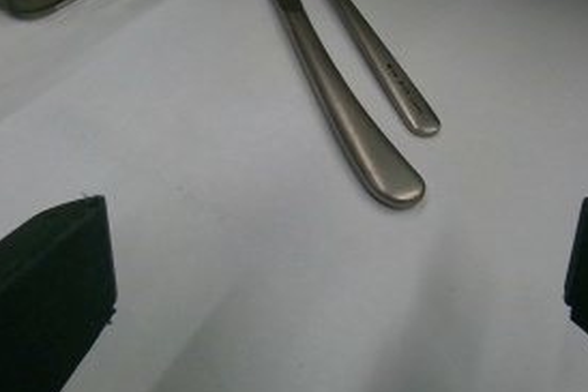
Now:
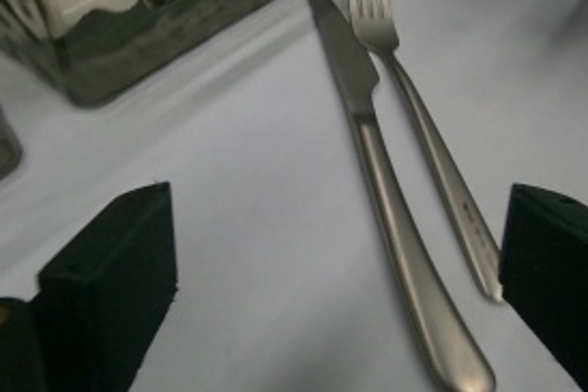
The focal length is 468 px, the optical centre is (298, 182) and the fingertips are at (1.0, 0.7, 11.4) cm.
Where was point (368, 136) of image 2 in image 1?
[296, 20]
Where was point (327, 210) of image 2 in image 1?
[265, 80]
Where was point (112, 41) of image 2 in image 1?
out of view
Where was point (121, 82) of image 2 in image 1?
out of view
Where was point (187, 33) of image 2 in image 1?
out of view
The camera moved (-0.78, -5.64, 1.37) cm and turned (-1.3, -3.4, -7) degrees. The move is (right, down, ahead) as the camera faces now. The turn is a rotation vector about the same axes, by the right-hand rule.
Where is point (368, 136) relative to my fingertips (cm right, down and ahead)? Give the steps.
Match in image 1: (296, 20)
Lens distortion: small
Without the rotation = (296, 20) rotated by (1.3, 3.4, 7) degrees = (344, 10)
Disparity in y = 10 - 136 = -126 px
Pixels from centre = 10 - 182 = -172 px
Depth = (focal length × move down - pixels from centre × move ahead) / disparity = (468 × (-5.64) - (-172) × 1.37) / (-126) = (-2639.52 - (-235.64)) / (-126) = -2403.88 / (-126) = 19.1 cm
Right of the camera = (x - centre x) × depth / focal length = (368 - 298) × 19.1 / 468 = 2.9 cm
Down from the camera = (y - centre y) × depth / focal length = (136 - 182) × 19.1 / 468 = -1.9 cm
From the fingertips = (right, down, depth) - fingertips = (2.9, -1.9, 19.1) - (1.0, 0.7, 11.4) = (1.9, -2.6, 7.7) cm
If I closed now, would that point be between the fingertips? no
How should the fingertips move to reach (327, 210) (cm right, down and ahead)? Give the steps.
Match in image 1: (265, 80)
Lens distortion: small
Without the rotation = (265, 80) rotated by (1.3, 3.4, 7) degrees = (306, 67)
Disparity in y = 67 - 210 = -143 px
Pixels from centre = 67 - 182 = -115 px
Depth = (focal length × move down - pixels from centre × move ahead) / disparity = (468 × (-5.64) - (-115) × 1.37) / (-143) = (-2639.52 - (-157.55)) / (-143) = -2481.97 / (-143) = 17.4 cm
Right of the camera = (x - centre x) × depth / focal length = (327 - 298) × 17.4 / 468 = 1.1 cm
Down from the camera = (y - centre y) × depth / focal length = (210 - 182) × 17.4 / 468 = 1.0 cm
From the fingertips = (right, down, depth) - fingertips = (1.1, 1.0, 17.4) - (1.0, 0.7, 11.4) = (0.1, 0.3, 6.0) cm
If I closed now, would that point be between the fingertips? no
